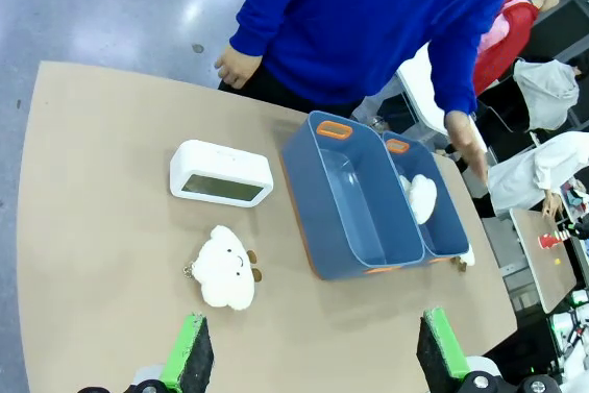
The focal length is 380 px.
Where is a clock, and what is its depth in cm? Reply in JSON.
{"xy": [220, 174], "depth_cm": 46.5}
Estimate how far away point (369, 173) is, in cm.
74.2
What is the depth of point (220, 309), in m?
0.46
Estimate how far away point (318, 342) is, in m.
0.54
